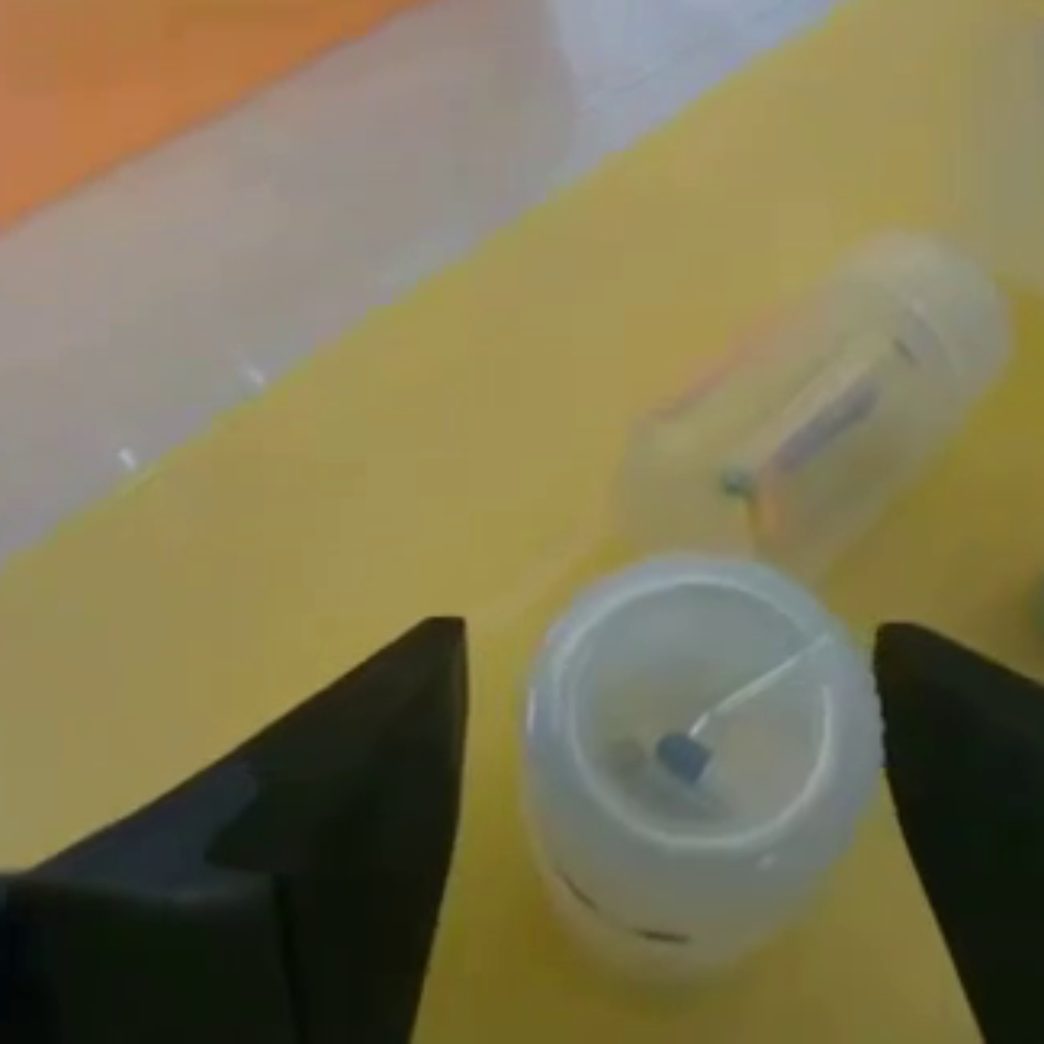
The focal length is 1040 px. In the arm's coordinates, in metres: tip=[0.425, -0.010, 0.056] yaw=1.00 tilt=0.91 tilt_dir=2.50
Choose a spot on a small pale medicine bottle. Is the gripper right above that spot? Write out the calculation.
Small pale medicine bottle: pixel (692, 759)
Spot straight below the gripper: (675, 670)
Gap right in the picture: about 0.001 m
Gap up in the picture: about -0.009 m
Picture right, in the arm's axes = (cos(yaw), sin(yaw)) = (cos(1.00), sin(1.00)) = (0.540, 0.841)
Picture up, in the arm's axes = (-sin(yaw), cos(yaw)) = (-0.841, 0.540)
Move = gap right * picture right + gap up * picture up = 0.001 * (0.540, 0.841) + (-0.009) * (-0.841, 0.540) = (0.008, -0.004) m
Goal = tip + move = (0.425, -0.010) + (0.008, -0.004) = (0.433, -0.014) m
Length of the move = sqrt(0.008^2 + (-0.004)^2) = 0.009 m
Lined up (within 0.02 m)? 0.009 < 0.02, so yes
